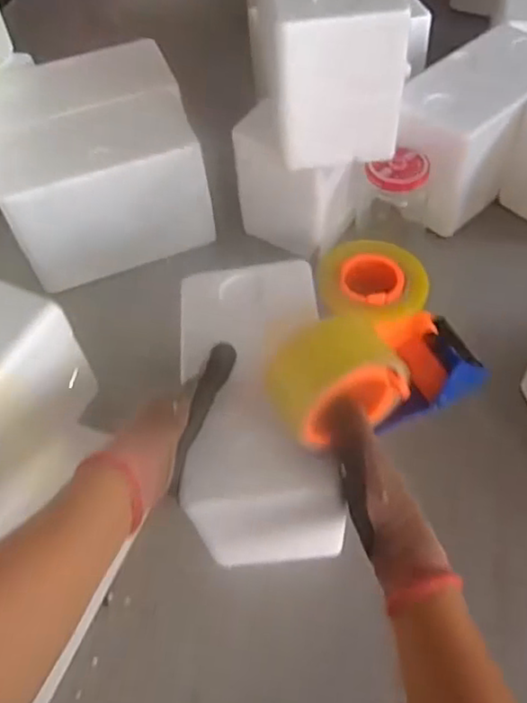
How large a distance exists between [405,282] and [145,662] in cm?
45.7

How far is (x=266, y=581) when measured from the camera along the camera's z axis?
55.1 cm

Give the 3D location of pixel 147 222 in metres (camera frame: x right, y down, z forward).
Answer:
(-0.136, -0.152, 0.734)

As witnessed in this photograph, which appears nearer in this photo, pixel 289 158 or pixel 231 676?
pixel 231 676

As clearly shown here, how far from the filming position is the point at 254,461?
1.527 feet

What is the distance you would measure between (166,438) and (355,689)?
265mm

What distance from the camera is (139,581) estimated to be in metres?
0.568

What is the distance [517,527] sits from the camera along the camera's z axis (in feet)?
1.841

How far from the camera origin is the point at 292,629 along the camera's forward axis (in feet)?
1.725

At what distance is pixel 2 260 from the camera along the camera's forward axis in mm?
834

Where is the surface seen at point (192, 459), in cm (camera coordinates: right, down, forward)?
(-5.1, 7.9, 45.6)

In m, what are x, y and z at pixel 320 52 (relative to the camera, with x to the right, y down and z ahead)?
(0.049, -0.256, 0.528)

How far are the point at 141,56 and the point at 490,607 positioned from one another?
2.313 ft

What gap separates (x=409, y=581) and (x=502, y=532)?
0.219 metres

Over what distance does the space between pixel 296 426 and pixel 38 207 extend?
0.411m

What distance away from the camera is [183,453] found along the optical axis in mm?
440

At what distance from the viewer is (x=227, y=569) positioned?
1.829ft

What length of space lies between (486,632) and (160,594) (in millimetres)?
287

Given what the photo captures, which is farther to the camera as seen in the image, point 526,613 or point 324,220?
point 324,220

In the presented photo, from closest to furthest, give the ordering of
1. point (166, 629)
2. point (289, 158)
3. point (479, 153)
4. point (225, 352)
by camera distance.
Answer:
point (225, 352), point (166, 629), point (289, 158), point (479, 153)

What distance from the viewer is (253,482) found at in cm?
46.3

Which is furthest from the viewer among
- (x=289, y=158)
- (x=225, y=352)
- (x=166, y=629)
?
(x=289, y=158)

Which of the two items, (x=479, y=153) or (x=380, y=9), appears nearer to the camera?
(x=380, y=9)
